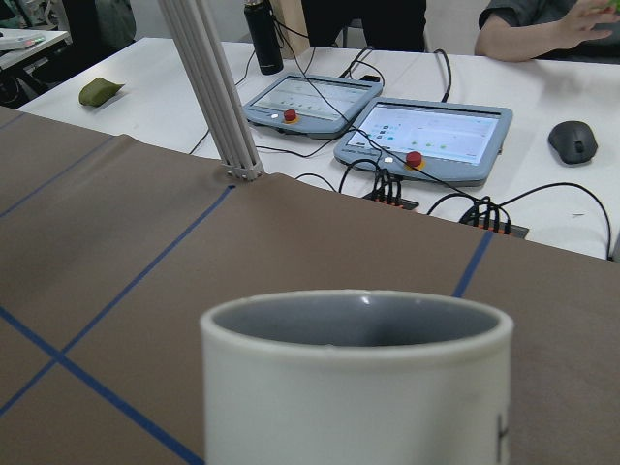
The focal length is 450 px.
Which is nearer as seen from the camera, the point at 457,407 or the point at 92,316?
the point at 457,407

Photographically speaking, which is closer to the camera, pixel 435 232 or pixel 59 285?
pixel 435 232

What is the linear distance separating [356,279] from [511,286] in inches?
6.95

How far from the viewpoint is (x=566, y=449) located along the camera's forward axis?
374 mm

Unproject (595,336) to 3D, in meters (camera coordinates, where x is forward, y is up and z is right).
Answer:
(0.439, -0.104, 0.279)

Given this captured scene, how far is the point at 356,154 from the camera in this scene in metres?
0.87

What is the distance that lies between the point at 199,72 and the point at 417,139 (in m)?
0.44

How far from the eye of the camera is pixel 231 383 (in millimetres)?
76

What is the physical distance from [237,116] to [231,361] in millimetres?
632

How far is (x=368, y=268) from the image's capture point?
56.1 cm

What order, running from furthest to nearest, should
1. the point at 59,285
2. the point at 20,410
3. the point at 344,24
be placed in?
the point at 344,24 → the point at 59,285 → the point at 20,410

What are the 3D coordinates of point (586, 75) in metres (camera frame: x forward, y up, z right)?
(0.965, 0.337, 0.595)

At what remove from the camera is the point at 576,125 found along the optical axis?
786 mm

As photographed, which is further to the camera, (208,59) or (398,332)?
(208,59)

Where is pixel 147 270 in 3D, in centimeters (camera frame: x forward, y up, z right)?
(64.0, -5.7, -23.4)

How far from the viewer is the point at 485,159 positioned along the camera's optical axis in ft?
2.57

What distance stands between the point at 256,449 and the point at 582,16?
103.5 centimetres

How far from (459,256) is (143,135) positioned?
3.081ft

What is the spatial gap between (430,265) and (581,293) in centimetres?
16.0

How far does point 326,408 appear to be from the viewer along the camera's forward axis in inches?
2.71

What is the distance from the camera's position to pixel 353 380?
0.07 m

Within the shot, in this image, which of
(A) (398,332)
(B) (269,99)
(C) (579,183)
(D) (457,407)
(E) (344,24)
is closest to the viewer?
(D) (457,407)

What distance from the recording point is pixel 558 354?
0.43m
